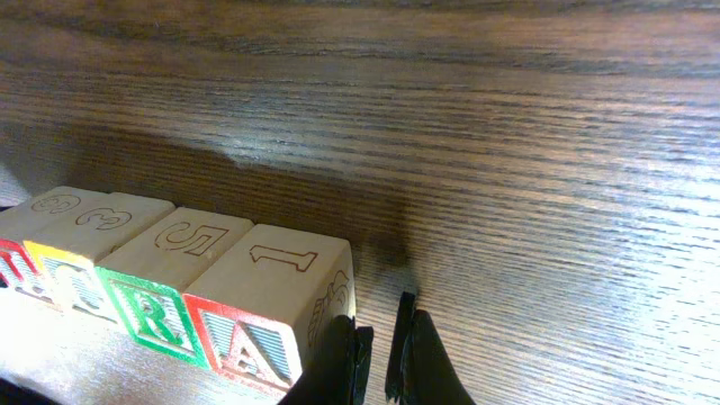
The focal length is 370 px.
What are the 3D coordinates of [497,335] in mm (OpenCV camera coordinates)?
(37, 35, 95)

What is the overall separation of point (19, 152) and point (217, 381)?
0.129 m

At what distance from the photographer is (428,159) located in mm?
78

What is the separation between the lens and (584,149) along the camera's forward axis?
2.58 inches

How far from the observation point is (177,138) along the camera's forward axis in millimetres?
103

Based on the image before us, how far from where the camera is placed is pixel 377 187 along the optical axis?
0.086 meters

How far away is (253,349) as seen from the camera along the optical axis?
83 millimetres

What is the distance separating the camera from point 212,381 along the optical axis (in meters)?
0.179

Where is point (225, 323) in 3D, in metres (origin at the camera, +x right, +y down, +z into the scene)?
(-0.030, 0.028, 0.082)

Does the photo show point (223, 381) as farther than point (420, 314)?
Yes

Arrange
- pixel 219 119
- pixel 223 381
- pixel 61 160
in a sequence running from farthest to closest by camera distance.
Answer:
pixel 223 381 > pixel 61 160 > pixel 219 119

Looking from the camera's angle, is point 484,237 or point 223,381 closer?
point 484,237

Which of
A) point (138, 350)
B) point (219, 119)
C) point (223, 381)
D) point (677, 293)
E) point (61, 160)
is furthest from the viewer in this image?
point (138, 350)

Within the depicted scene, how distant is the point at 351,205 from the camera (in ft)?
0.301

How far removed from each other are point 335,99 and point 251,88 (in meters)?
0.022

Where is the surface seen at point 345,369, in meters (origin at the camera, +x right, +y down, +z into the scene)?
(-0.002, 0.030, 0.064)

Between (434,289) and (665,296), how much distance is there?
4.8cm

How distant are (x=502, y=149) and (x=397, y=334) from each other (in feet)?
0.157

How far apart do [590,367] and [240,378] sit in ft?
0.288

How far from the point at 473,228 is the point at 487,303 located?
0.022 metres

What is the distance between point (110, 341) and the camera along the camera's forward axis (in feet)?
0.669

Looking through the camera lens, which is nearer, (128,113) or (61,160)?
(128,113)

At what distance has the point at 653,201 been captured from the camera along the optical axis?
6.6 centimetres
